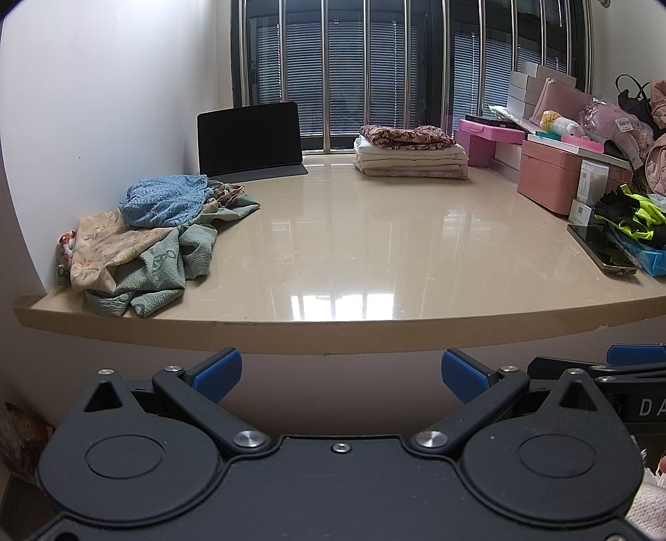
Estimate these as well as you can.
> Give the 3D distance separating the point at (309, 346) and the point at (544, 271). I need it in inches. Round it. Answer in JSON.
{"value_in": 12}
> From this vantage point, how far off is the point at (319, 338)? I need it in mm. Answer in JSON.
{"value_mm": 273}
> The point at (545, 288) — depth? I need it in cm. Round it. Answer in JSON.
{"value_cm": 30}
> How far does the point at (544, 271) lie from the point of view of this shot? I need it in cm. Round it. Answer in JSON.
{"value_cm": 33}
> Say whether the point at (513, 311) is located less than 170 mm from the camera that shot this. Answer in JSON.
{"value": false}
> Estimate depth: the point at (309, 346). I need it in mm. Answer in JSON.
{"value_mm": 275}
